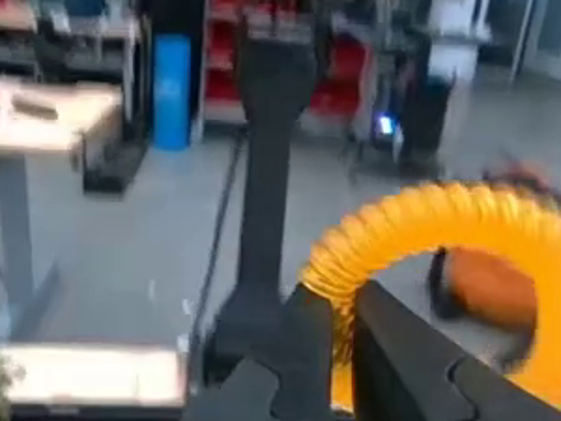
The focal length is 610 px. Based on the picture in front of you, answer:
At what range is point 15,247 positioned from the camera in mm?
2179

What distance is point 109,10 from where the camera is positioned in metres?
4.229

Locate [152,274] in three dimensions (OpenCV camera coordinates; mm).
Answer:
(-552, 274, 2618)

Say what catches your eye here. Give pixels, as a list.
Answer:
- coiled ring [468, 270]

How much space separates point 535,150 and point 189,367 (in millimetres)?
4074

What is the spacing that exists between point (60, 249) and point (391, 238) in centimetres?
280.7

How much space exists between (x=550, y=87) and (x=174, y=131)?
295.9 centimetres

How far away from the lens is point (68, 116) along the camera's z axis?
76.61 inches

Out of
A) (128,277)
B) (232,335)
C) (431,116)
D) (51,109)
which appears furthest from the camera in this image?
(431,116)

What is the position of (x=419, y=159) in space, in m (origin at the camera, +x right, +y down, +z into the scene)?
(0.925, -0.336, 4.018)

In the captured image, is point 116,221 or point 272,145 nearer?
point 272,145

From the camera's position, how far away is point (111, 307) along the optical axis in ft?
7.686

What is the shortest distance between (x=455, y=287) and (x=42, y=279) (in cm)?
170.1

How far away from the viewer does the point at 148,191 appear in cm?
347.1

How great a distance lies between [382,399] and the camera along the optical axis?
7.6 centimetres

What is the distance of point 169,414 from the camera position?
622mm

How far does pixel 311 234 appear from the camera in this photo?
3098 mm

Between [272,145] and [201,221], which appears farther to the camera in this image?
[201,221]
